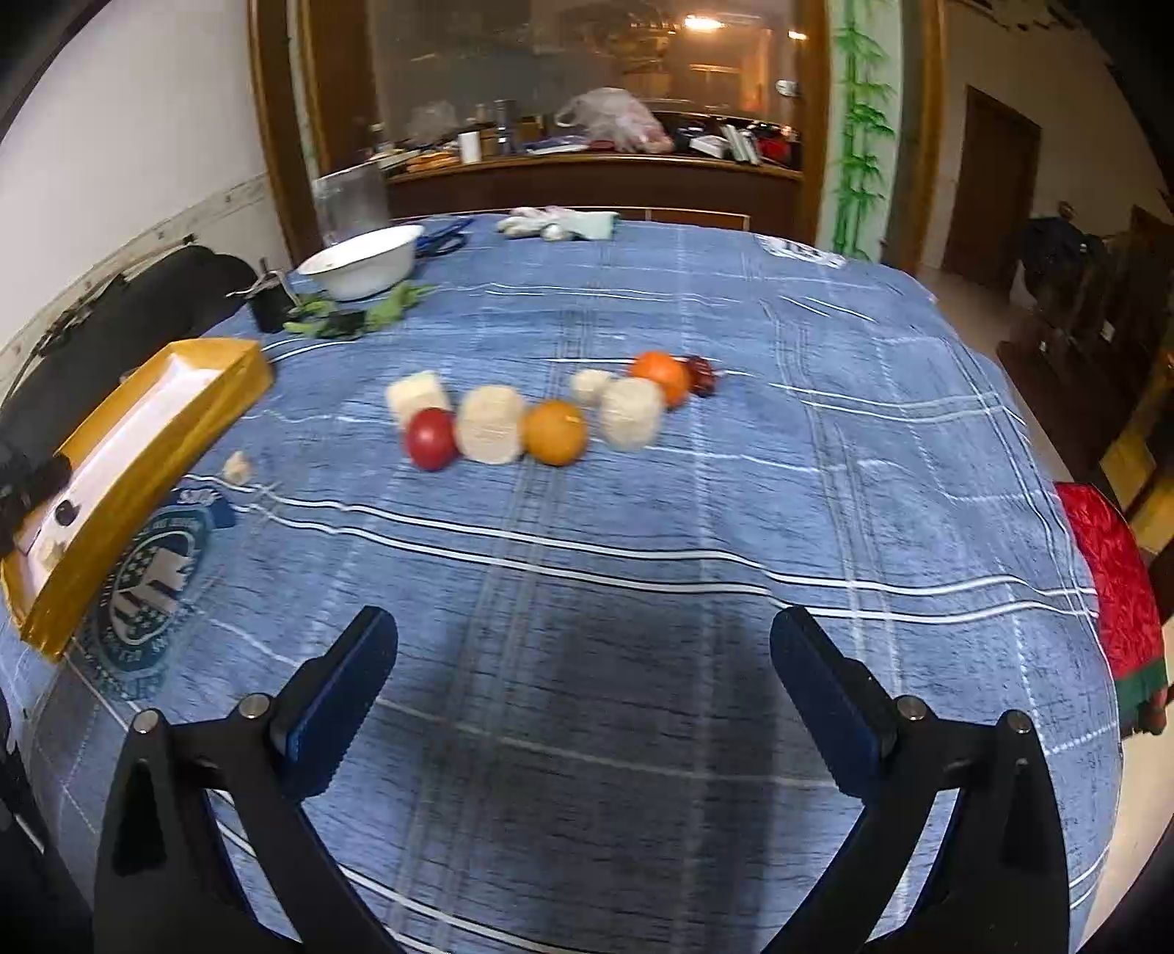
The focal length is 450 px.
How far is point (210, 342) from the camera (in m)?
0.317
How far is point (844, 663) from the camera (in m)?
0.074
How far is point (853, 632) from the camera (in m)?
0.151
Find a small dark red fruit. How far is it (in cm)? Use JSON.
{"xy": [700, 374], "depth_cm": 25.7}
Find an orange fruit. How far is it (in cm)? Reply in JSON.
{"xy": [555, 432], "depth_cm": 21.3}
